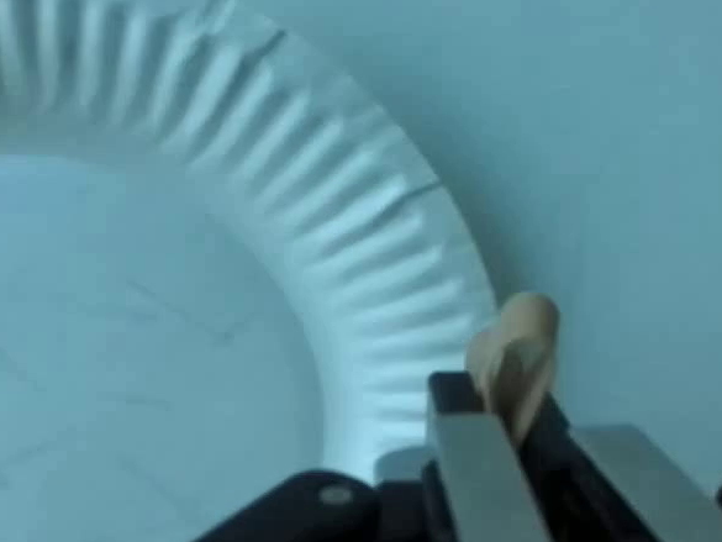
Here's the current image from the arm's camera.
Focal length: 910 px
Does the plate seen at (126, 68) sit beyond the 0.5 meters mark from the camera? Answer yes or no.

no

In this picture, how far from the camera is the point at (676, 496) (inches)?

4.7 inches

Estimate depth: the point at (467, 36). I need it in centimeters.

20.5 centimeters

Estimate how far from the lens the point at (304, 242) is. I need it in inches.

8.3 inches

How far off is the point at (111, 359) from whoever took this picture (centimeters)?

22.0 centimeters

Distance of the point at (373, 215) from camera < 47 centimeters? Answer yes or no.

yes

